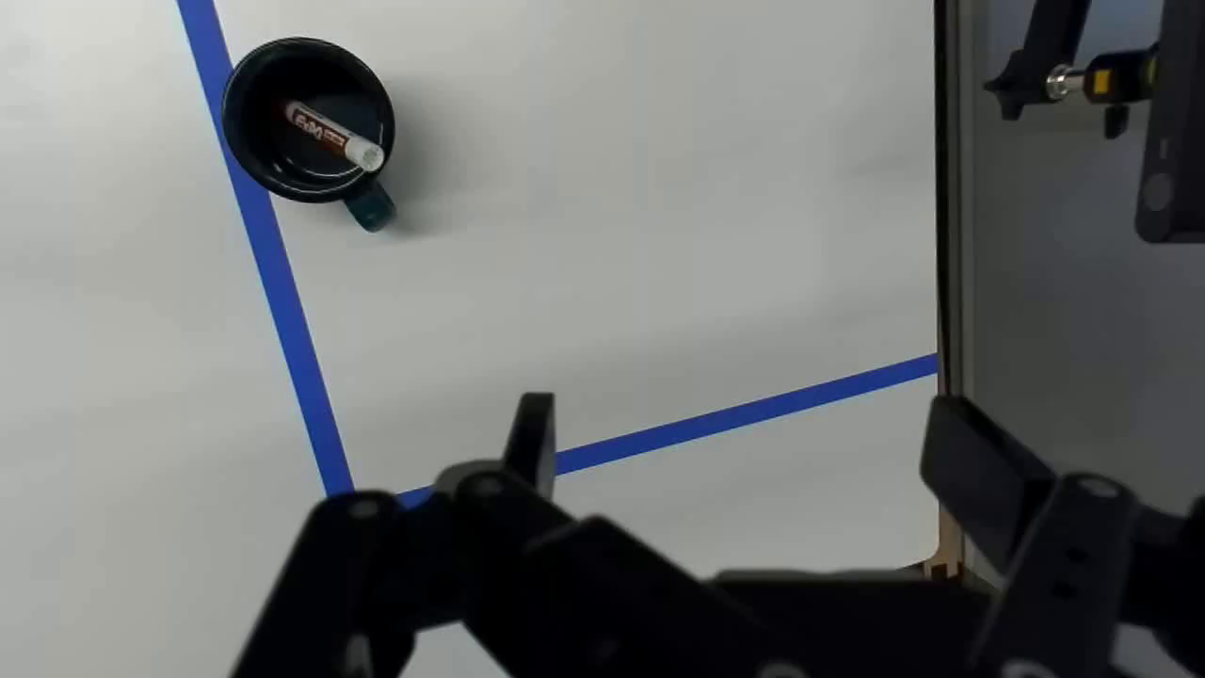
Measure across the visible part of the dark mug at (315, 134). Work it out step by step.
Physical size ≈ 10.3 cm
Edge pixels: (290, 199), (349, 52)
Size in the image = √((349 − 290)² + (199 − 52)²) = 158 px
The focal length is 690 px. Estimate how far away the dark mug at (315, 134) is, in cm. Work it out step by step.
Depth = focal length × physical size / size in the image = 690 × 10.3 / 158 = 45.0 cm
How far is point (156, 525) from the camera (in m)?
0.586
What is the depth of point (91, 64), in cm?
48.8
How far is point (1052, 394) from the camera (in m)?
0.763
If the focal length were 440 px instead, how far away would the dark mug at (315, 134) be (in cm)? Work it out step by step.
Depth = focal length × physical size / size in the image = 440 × 10.3 / 158 = 28.7 cm
